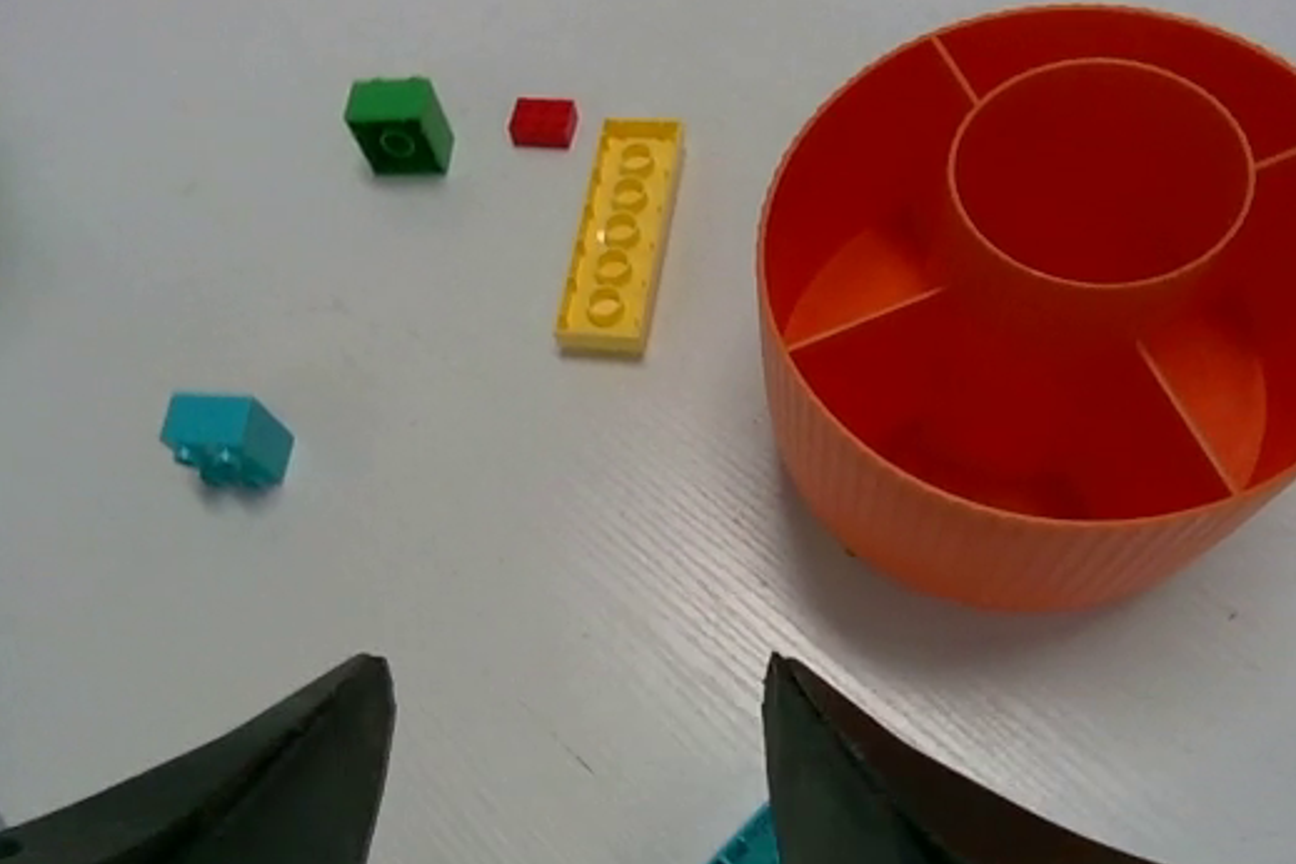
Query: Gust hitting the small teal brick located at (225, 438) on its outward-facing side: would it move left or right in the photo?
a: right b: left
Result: a
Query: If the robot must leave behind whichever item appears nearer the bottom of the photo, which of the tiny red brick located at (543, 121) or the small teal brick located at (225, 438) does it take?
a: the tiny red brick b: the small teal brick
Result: a
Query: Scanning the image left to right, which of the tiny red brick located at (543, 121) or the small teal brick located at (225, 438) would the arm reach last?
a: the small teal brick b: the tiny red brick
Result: b
